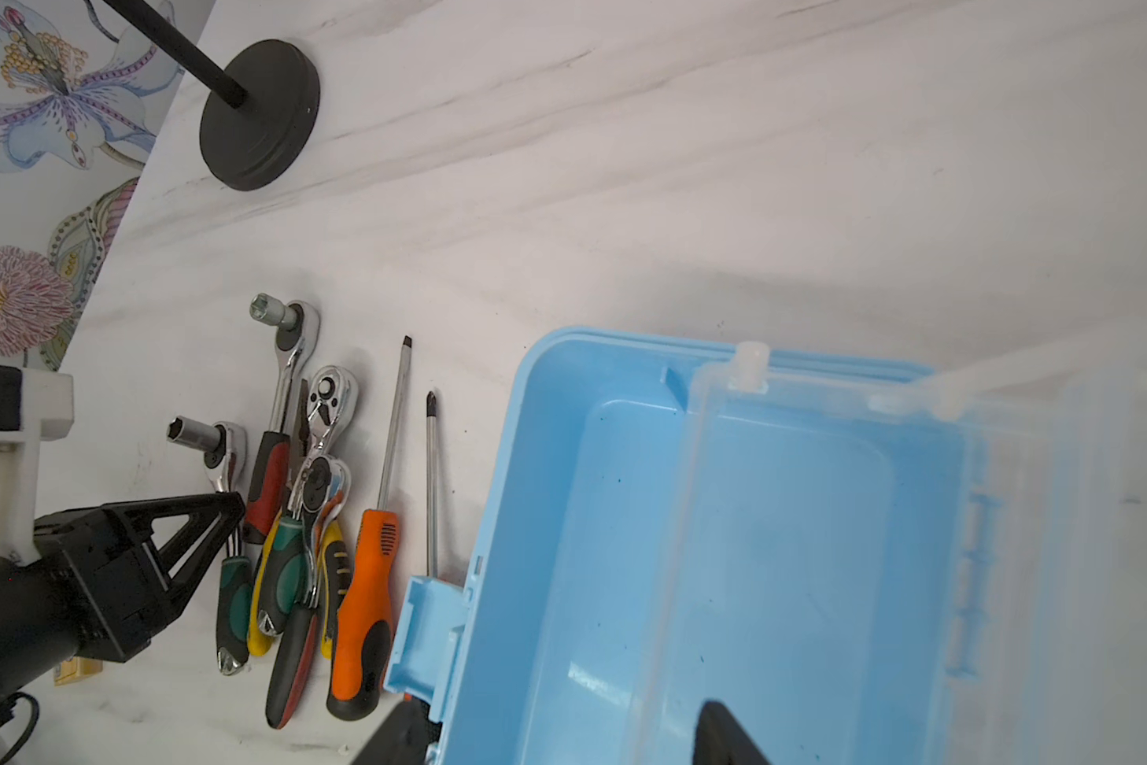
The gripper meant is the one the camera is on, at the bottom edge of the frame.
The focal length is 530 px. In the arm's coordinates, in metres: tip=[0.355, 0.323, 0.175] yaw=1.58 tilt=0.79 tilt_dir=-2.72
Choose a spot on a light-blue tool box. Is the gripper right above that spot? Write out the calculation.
Light-blue tool box: at (929, 574)
Where the gripper would land: (681, 637)
Offset right in the picture ≈ 0.098 m
Offset up in the picture ≈ 0.026 m
Picture right, in the arm's axes = (cos(yaw), sin(yaw)) = (cos(1.58), sin(1.58)) = (-0.009, 1.000)
Picture up, in the arm's axes = (-sin(yaw), cos(yaw)) = (-1.000, -0.009)
Move = offset right × picture right + offset up × picture up = 0.098 × (-0.009, 1.000) + 0.026 × (-1.000, -0.009) = (-0.027, 0.098) m
New position = tip + move = (0.355, 0.323) + (-0.027, 0.098) = (0.328, 0.421) m
Distance to move = √((-0.027)² + 0.098²) = 0.102 m
Lined up (within 0.02 m)? 0.102 ≥ 0.02, so no
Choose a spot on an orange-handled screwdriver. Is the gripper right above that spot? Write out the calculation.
Orange-handled screwdriver: at (367, 620)
Where the gripper would land: (681, 637)
Offset right in the picture ≈ -0.159 m
Offset up in the picture ≈ 0.004 m
Picture right, in the arm's axes = (cos(yaw), sin(yaw)) = (cos(1.58), sin(1.58)) = (-0.009, 1.000)
Picture up, in the arm's axes = (-sin(yaw), cos(yaw)) = (-1.000, -0.009)
Move = offset right × picture right + offset up × picture up = -0.159 × (-0.009, 1.000) + 0.004 × (-1.000, -0.009) = (-0.003, -0.159) m
New position = tip + move = (0.355, 0.323) + (-0.003, -0.159) = (0.352, 0.164) m
Distance to move = √((-0.003)² + (-0.159)²) = 0.159 m
Lined up (within 0.02 m)? 0.159 ≥ 0.02, so no
